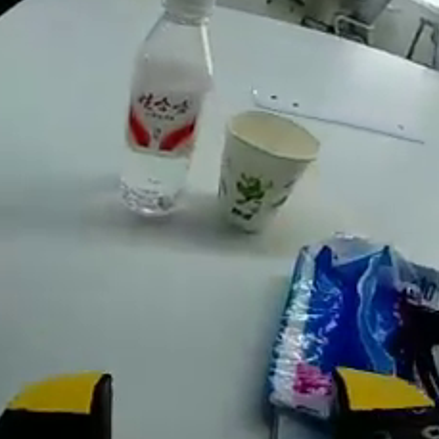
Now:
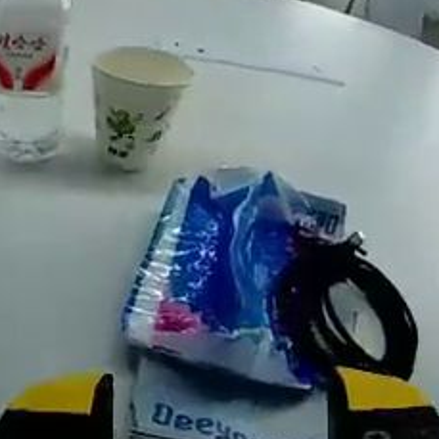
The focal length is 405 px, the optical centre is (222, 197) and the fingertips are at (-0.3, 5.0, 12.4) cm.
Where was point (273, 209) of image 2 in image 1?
[386, 278]
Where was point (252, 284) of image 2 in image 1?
[380, 352]
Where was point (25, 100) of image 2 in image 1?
[159, 159]
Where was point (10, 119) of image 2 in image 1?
[137, 174]
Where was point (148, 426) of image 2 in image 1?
out of view
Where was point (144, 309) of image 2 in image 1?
[286, 371]
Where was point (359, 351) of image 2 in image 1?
out of view
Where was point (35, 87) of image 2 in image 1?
[172, 148]
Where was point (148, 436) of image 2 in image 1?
out of view
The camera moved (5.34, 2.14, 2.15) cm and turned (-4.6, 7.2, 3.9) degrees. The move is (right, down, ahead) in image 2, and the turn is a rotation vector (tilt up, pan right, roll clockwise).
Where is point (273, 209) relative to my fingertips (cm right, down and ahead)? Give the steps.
Match in image 1: (386, 278)
Lens distortion: too large to triangulate
Depth ≈ 26.9 cm
Right of the camera = (x - centre x) × depth / focal length = (273 - 222) × 26.9 / 405 = 3.4 cm
Down from the camera = (y - centre y) × depth / focal length = (209 - 197) × 26.9 / 405 = 0.8 cm
Offset = (right, down, depth) - fingertips = (3.4, 0.8, 26.9) - (-0.3, 5.0, 12.4) = (3.7, -4.2, 14.5) cm
Between the fingers? no
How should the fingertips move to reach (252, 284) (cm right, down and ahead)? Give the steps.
Match in image 1: (380, 352)
Lens distortion: too large to triangulate
Depth ≈ 20.1 cm
Right of the camera = (x - centre x) × depth / focal length = (252 - 222) × 20.1 / 405 = 1.5 cm
Down from the camera = (y - centre y) × depth / focal length = (284 - 197) × 20.1 / 405 = 4.3 cm
Offset = (right, down, depth) - fingertips = (1.5, 4.3, 20.1) - (-0.3, 5.0, 12.4) = (1.8, -0.7, 7.7) cm
Between the fingers? no
